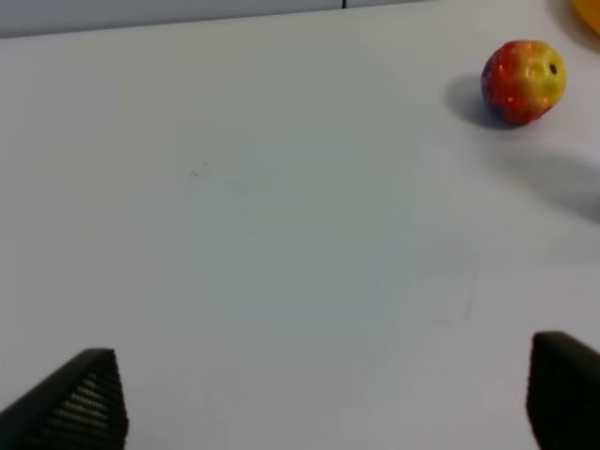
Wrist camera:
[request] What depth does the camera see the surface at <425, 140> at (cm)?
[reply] 50.3
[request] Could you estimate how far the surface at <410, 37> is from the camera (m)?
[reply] 0.603
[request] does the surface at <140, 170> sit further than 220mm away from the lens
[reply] Yes
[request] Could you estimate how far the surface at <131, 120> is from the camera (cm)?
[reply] 51.9
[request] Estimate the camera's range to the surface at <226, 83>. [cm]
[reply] 55.4
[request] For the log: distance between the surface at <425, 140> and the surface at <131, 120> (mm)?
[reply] 265
